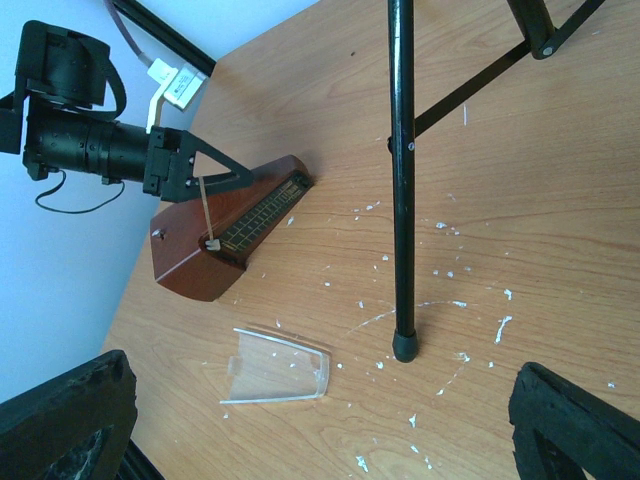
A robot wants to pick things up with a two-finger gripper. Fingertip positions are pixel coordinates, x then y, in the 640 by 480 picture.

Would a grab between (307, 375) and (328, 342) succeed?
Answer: Yes

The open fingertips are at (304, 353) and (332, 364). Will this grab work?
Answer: No

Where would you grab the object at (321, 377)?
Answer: [[292, 361], [309, 334]]

